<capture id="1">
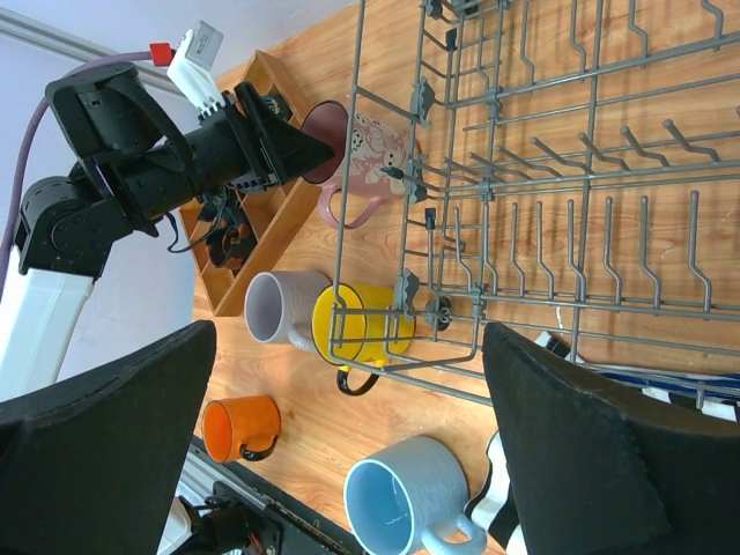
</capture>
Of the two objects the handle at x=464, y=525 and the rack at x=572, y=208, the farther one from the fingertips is the handle.
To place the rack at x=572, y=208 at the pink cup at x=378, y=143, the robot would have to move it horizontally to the left in the image.
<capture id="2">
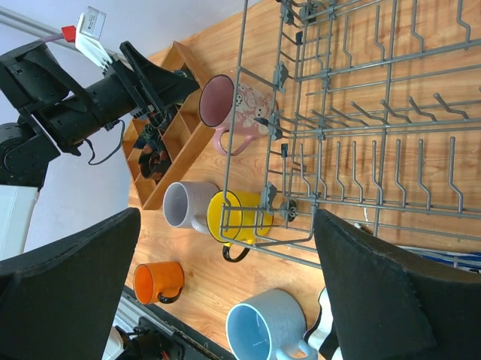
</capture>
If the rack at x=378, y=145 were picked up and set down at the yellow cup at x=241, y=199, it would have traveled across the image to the left.
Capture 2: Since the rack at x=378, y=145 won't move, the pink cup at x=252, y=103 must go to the right in the image to meet it.
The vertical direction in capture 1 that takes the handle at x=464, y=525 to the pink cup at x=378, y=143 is up.
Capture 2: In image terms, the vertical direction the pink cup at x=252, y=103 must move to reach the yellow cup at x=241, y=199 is down.
